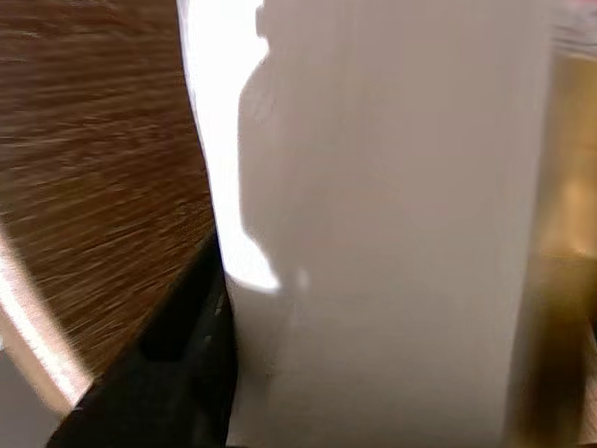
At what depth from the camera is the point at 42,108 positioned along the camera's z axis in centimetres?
12.0

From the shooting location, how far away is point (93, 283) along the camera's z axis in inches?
5.00

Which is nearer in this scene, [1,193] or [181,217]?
[1,193]

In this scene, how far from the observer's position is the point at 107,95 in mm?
135

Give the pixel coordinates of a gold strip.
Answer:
(578,188)

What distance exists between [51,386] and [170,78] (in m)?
0.10

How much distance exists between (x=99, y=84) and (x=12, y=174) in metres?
0.03

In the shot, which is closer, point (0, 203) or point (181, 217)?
point (0, 203)

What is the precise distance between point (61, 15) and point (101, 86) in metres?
0.02

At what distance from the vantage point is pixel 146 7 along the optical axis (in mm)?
144

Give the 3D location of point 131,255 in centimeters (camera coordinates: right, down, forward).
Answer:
(-4.7, 0.9, 13.7)

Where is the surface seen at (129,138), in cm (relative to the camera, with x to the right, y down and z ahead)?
(-4.8, -2.5, 14.2)

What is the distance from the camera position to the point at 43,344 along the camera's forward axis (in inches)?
4.66

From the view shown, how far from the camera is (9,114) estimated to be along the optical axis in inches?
4.50

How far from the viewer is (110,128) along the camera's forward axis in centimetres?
13.6

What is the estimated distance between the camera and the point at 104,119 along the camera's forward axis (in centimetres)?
13.5

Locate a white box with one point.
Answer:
(385, 152)

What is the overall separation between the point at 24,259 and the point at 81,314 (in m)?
0.02
